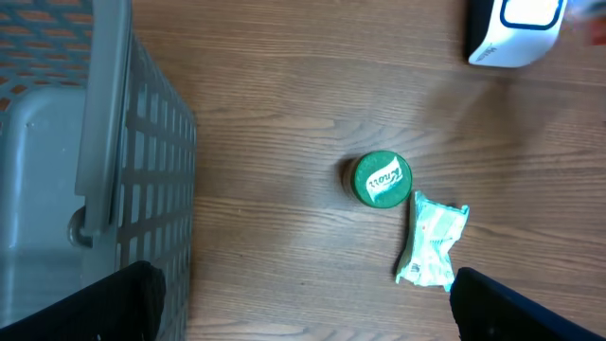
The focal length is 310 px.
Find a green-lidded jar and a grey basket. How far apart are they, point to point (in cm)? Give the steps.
Green-lidded jar: at (377, 178), depth ≈ 33.5 cm
Grey basket: at (98, 121), depth ≈ 14.8 cm
Offset in the image plane ≈ 18.3 cm
Depth offset = 33.5 - 14.8 = 18.7 cm
Straight-line distance = √(offset in the image plane² + depth offset²) = √(18.3² + 18.7²) = 26.2 cm
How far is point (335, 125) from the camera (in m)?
0.427
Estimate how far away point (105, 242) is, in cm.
15.8
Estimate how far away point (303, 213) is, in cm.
42.1
